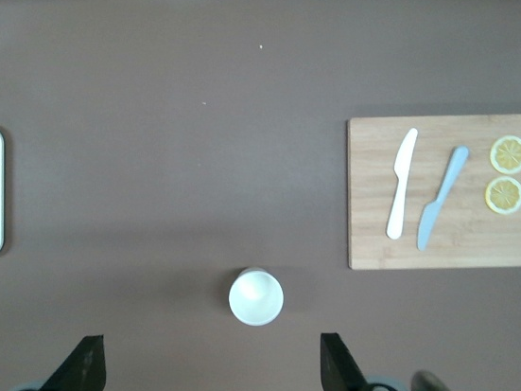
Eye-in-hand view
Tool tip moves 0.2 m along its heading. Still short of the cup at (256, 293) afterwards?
yes
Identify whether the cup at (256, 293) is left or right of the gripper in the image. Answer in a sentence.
To reach the cup at (256, 293), the hand has to go right.
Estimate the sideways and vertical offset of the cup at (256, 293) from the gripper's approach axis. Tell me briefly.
Move 0.046 m to the right and 0.119 m down.
